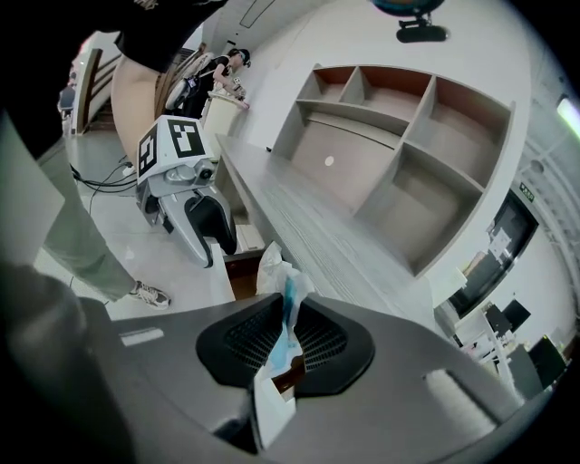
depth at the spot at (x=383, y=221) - 0.436 m.
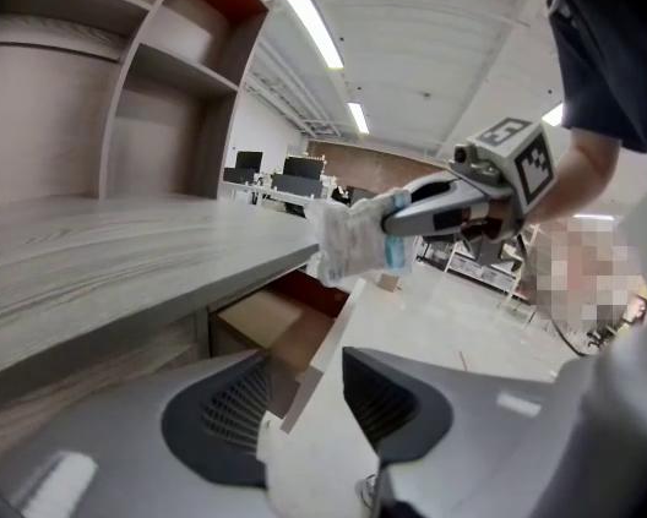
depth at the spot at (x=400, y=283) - 2.461 m.
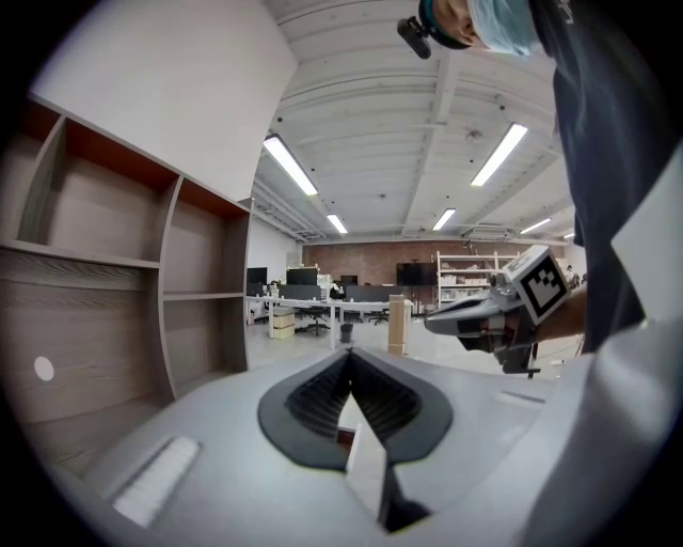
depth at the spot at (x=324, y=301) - 2.448 m.
